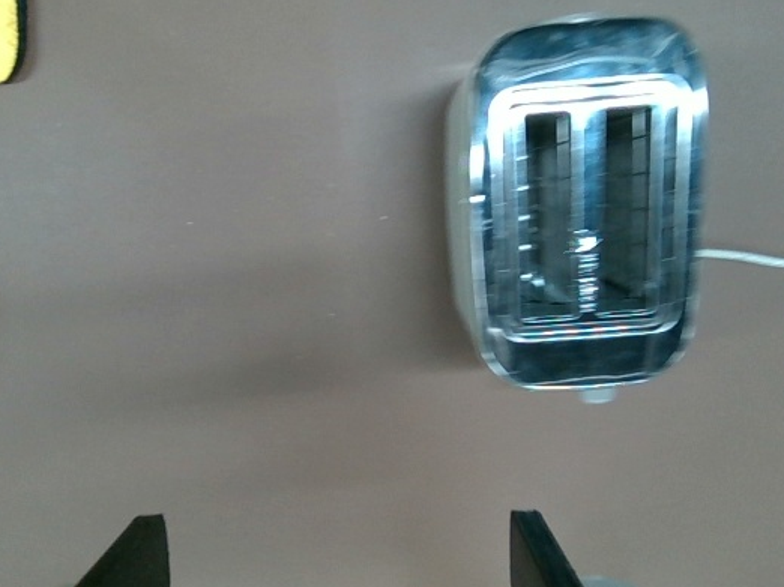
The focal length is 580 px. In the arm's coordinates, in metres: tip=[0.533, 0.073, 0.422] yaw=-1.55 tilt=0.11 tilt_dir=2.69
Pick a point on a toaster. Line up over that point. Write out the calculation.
Toaster: at (584, 197)
Going straight down, the gripper lands at: (382, 282)
Error right in the image ~ 0.141 m
Error up in the image ~ 0.085 m
Image right, in the arm's axes = (cos(yaw), sin(yaw)) = (cos(-1.55), sin(-1.55)) = (0.021, -1.000)
Image up, in the arm's axes = (-sin(yaw), cos(yaw)) = (1.000, 0.021)
Move = error right * image right + error up * image up = 0.141 * (0.021, -1.000) + 0.085 * (1.000, 0.021) = (0.088, -0.139) m
Goal = tip + move = (0.533, 0.073) + (0.088, -0.139) = (0.621, -0.066) m
Distance to move = sqrt(0.088**2 + (-0.139)**2) = 0.165 m
Already lined up (within 0.02 m)? 0.165 >= 0.02, so no
